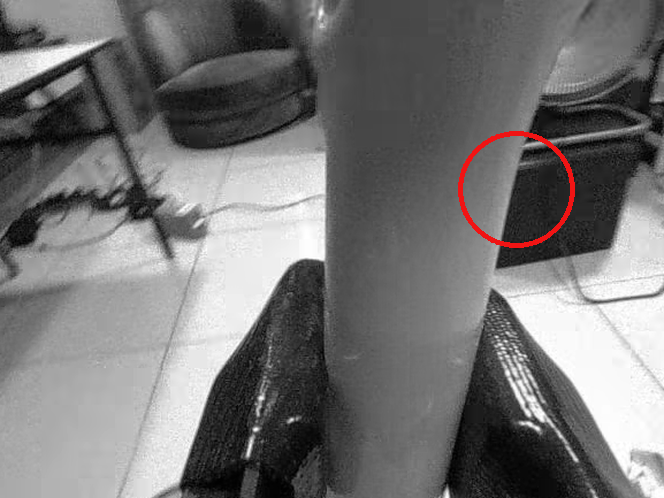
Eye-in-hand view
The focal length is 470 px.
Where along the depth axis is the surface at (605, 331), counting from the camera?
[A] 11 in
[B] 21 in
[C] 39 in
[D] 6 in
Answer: C
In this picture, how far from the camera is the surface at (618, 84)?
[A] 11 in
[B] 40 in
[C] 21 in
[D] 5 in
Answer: B
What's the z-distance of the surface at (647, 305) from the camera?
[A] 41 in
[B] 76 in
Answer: A
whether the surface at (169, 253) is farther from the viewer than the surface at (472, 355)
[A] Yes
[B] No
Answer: A
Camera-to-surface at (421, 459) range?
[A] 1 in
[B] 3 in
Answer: B
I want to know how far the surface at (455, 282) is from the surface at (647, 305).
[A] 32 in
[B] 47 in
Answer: B
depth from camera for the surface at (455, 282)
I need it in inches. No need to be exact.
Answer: 2 in.
